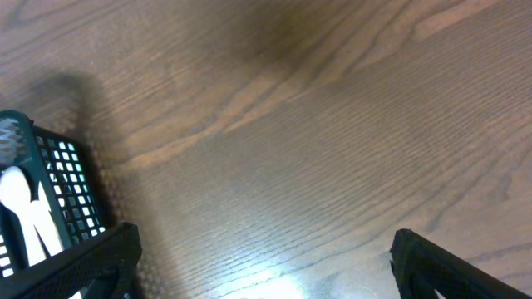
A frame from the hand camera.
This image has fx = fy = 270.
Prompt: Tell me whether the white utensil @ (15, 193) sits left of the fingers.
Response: yes

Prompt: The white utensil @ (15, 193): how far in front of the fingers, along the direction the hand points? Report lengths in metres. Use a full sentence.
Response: Counting only the direction the gripper points, the white utensil @ (15, 193) is ahead of the jaw tips by 0.179 metres.

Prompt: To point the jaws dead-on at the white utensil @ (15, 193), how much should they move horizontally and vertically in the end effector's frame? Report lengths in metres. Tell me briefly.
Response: Shift 0.281 metres left and 0.101 metres down.

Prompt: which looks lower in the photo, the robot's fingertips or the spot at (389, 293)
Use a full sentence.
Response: In the photo, the spot at (389, 293) appears lower than the robot's fingertips.

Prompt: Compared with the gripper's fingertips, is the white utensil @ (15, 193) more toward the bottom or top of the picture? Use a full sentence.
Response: The white utensil @ (15, 193) is closer to the top edge than the gripper's fingertips.

